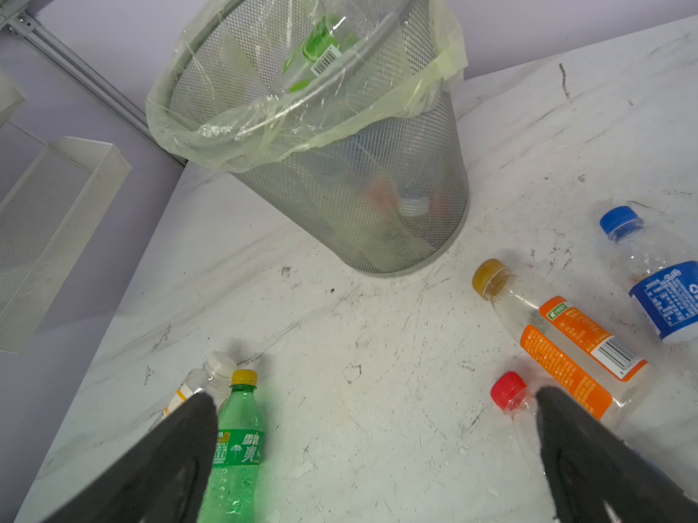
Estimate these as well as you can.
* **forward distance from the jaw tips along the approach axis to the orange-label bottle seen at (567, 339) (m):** 0.14
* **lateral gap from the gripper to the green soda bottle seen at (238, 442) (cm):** left: 14
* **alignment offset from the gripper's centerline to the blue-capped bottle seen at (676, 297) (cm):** right: 24, down: 9
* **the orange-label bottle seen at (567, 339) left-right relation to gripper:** right
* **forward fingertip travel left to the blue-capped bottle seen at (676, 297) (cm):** 14
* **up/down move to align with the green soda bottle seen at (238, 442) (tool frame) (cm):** down: 28
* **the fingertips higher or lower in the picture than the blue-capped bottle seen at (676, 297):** lower
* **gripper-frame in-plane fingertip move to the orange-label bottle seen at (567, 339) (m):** right: 0.16, down: 0.12
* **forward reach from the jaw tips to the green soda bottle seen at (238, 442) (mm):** 161
